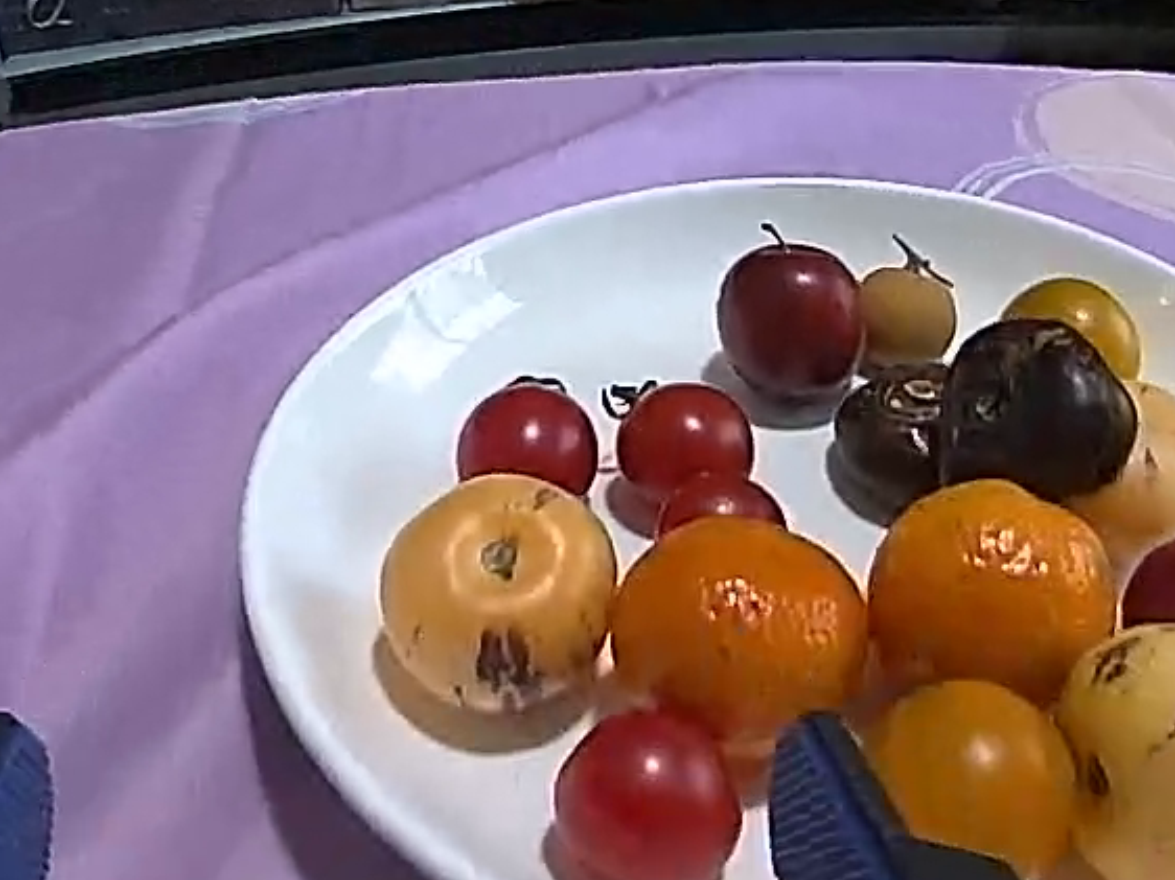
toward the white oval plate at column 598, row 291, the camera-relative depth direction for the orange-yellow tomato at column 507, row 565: farther
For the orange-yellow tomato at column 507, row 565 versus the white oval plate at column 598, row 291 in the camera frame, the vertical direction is down.
